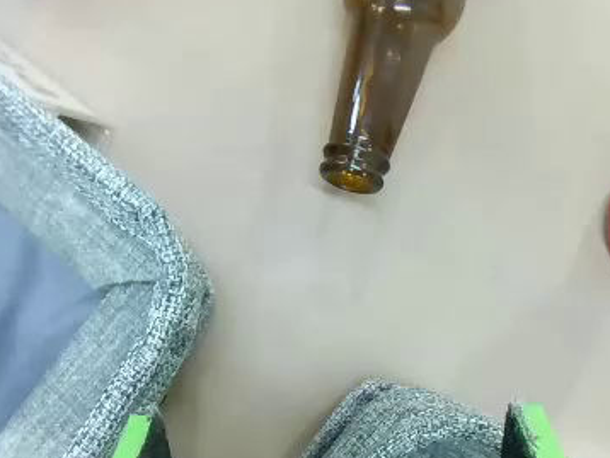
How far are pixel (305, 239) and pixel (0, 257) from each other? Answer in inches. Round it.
About 5 in apart.
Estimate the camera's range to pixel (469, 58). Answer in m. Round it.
Looks like 0.29 m.
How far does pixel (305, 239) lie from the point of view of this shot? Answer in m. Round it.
I'd estimate 0.26 m.
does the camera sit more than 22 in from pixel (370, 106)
no
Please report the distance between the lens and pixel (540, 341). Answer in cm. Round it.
It's about 26 cm away.
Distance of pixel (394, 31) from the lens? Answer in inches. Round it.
It's about 9 in away.
